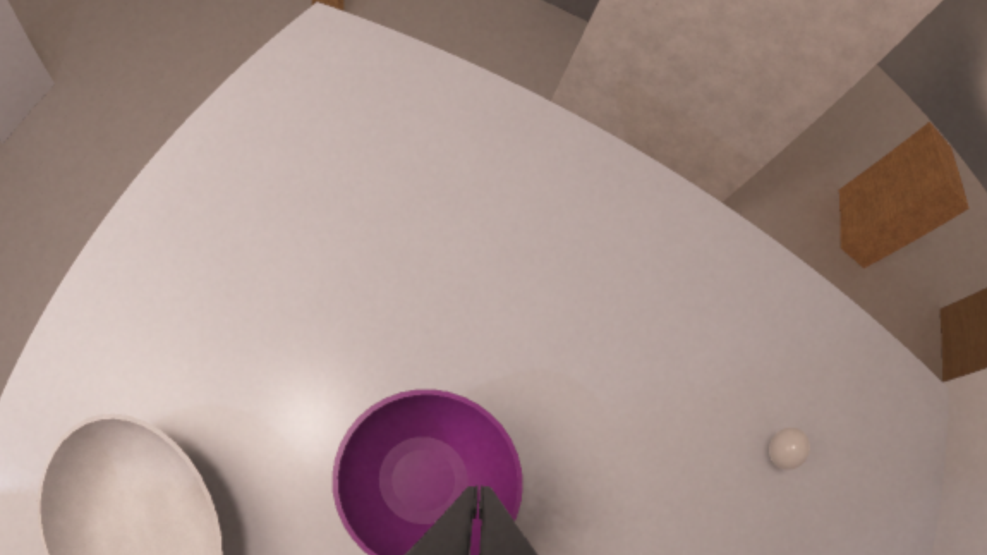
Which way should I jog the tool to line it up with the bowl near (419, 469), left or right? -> left
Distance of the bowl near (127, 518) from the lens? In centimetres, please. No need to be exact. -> 20
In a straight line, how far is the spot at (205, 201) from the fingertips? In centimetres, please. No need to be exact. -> 28
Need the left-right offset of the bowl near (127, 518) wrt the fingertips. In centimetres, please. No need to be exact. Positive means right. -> -22
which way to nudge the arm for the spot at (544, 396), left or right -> right
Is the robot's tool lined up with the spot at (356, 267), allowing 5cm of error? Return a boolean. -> False
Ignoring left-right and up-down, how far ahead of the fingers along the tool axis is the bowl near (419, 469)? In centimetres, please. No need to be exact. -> 10
